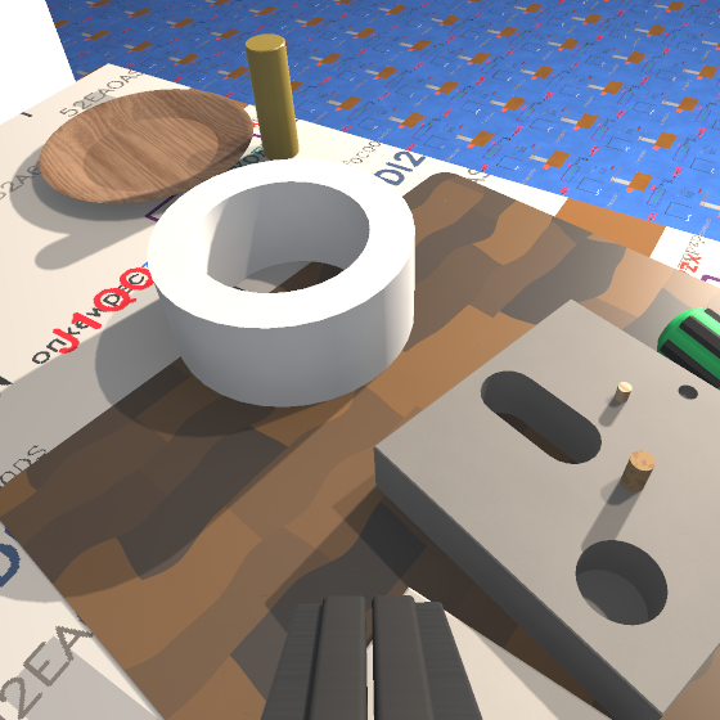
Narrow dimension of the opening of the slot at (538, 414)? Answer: around 2 cm
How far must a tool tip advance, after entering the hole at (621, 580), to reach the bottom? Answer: around 2 cm
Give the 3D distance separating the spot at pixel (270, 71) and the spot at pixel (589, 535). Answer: around 29 cm
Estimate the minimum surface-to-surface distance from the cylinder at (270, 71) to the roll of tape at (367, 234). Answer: around 8 cm
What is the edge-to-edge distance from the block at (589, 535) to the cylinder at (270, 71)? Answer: around 21 cm
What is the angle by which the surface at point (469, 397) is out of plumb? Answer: around 90 deg
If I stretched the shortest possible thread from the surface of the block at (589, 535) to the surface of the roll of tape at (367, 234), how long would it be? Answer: around 4 cm
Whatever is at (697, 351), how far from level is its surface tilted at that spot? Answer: around 52 deg
